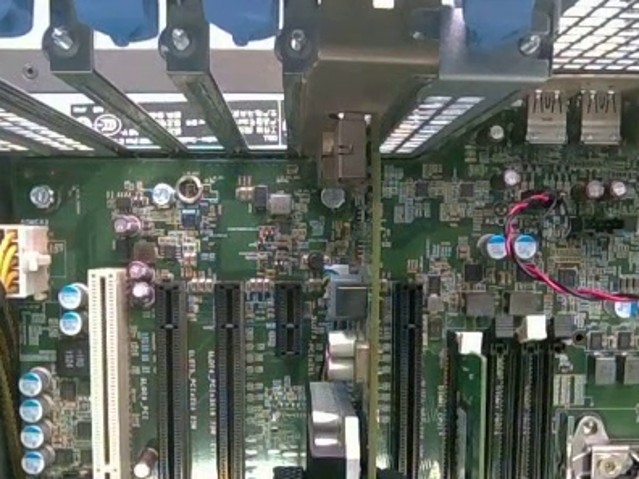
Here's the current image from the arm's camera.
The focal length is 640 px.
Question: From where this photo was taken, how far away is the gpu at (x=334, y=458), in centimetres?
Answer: I'd estimate 12.8 centimetres.

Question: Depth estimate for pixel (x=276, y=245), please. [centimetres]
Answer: It's roughly 22.2 centimetres from the lens.

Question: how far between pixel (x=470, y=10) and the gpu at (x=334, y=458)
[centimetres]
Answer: About 8.8 centimetres, straight-line.

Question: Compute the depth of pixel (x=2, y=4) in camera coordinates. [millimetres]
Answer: Somewhere near 101 millimetres.

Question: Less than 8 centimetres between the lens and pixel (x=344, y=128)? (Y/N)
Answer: N

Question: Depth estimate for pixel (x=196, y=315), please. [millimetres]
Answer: 220 millimetres from the camera.

